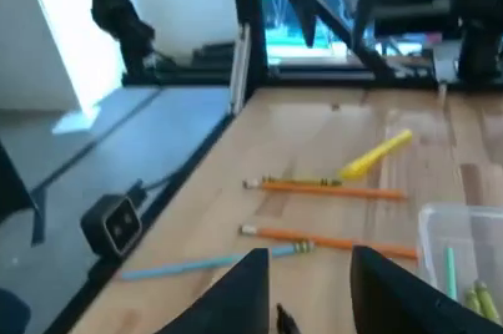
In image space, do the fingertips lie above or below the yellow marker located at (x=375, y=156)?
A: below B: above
A
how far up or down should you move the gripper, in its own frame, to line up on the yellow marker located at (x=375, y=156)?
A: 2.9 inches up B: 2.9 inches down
B
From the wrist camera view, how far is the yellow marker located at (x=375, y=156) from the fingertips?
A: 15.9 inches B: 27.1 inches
A
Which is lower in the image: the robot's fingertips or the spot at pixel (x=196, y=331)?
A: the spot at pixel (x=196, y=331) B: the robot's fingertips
A
